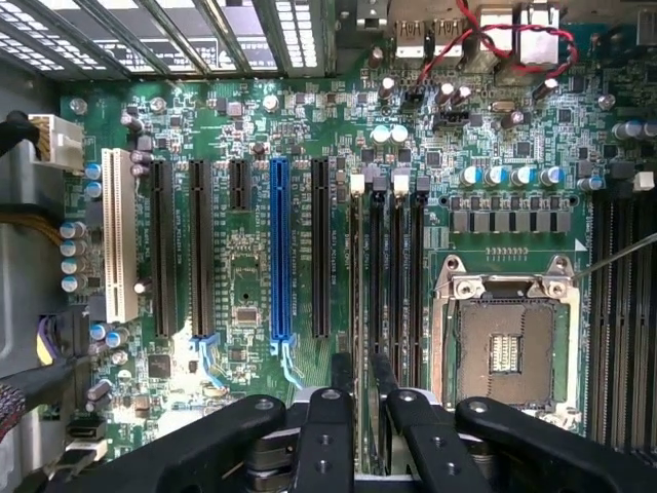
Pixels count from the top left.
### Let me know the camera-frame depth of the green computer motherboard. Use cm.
20.7 cm.

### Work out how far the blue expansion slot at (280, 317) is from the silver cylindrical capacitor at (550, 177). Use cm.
15.0 cm.

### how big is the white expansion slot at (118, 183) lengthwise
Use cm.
8.3 cm.

